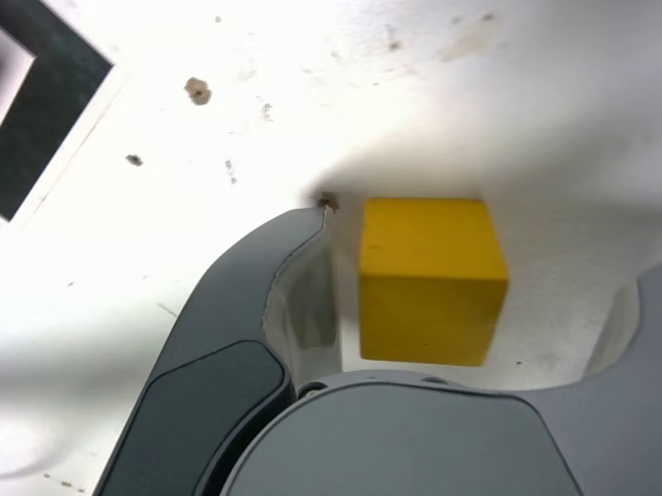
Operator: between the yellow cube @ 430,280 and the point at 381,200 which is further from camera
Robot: The point at 381,200
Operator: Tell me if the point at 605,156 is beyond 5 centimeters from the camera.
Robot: Yes
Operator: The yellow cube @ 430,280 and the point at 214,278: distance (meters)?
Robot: Around 0.056 meters
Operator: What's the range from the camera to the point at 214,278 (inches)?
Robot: Around 3.6 inches
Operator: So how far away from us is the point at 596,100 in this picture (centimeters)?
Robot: Around 11.2 centimeters
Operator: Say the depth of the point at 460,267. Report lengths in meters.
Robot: Around 0.109 meters
